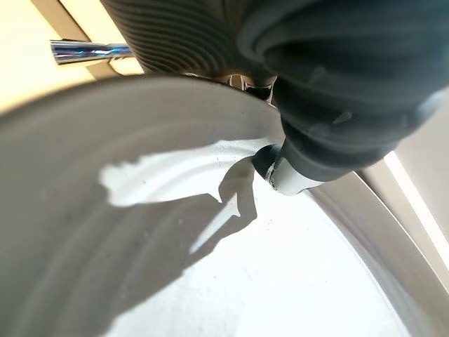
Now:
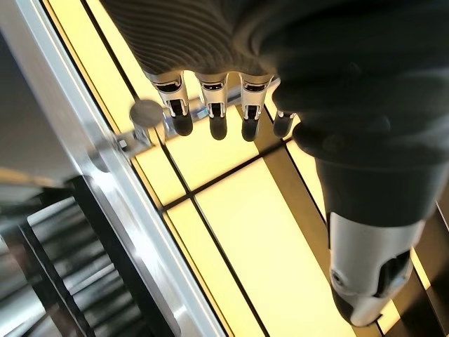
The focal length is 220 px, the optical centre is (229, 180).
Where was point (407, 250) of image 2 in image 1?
on the gripper
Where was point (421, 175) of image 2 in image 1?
on the gripper
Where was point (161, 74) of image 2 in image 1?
on the gripper
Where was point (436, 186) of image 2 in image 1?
on the gripper
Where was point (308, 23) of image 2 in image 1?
on the gripper
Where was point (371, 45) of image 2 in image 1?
on the gripper
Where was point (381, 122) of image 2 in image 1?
on the gripper
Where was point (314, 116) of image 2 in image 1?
on the gripper
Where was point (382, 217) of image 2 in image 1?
on the gripper
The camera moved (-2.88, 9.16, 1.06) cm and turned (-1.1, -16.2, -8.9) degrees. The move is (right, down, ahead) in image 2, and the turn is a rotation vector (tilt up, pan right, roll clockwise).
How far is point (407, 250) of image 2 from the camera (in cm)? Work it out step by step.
Match in image 1: it moves with the camera, so can't triangulate
Depth: about 6.2 cm
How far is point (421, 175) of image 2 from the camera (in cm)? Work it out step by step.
Match in image 1: it moves with the camera, so can't triangulate
Depth: about 4.9 cm
